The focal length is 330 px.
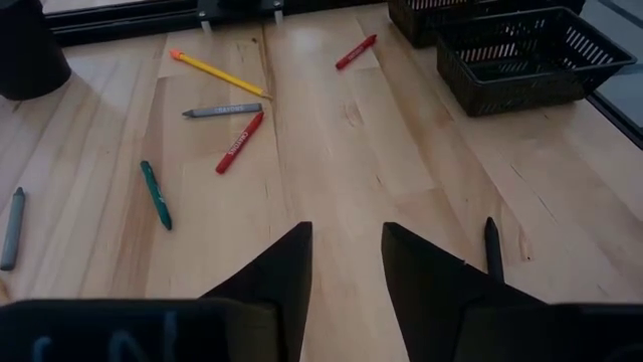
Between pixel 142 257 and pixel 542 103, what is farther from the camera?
pixel 542 103

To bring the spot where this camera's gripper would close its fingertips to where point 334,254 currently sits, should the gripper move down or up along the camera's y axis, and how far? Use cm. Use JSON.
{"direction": "down", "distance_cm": 3.6}

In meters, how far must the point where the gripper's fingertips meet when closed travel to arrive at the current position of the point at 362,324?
0.14

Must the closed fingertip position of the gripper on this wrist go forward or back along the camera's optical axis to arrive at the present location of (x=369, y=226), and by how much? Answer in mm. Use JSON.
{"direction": "forward", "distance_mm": 157}

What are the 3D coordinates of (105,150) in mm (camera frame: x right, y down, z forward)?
(-227, -35, 336)

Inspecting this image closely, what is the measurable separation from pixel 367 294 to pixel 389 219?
2.58 inches

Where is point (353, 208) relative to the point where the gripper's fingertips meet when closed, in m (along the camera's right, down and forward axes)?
(0.015, 0.002, 0.168)

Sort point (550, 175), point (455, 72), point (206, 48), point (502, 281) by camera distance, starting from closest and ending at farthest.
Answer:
point (502, 281), point (550, 175), point (455, 72), point (206, 48)

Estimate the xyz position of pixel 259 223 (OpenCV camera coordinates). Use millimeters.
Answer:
(-54, 33, 274)

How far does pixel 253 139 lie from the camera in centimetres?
33.5

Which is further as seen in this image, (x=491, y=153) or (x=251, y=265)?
(x=491, y=153)

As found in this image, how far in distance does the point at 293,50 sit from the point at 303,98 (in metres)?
0.10

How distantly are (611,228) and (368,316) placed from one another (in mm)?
208

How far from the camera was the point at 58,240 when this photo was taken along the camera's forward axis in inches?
10.71

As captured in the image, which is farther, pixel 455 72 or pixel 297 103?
pixel 297 103

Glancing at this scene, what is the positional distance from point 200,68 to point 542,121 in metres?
0.40

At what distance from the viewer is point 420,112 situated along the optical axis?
34.7cm

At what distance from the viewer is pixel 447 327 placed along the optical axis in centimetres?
6.4

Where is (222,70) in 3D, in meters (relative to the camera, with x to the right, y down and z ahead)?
(-0.129, -0.144, 0.413)

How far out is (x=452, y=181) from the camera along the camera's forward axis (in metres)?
0.29

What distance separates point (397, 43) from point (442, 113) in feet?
0.47

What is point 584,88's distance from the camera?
12.64 inches

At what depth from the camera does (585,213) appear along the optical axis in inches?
10.41

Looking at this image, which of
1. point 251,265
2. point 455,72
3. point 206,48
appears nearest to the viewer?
point 251,265

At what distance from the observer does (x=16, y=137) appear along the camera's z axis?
355 millimetres

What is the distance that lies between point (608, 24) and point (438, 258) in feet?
8.89

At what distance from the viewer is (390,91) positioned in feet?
1.22
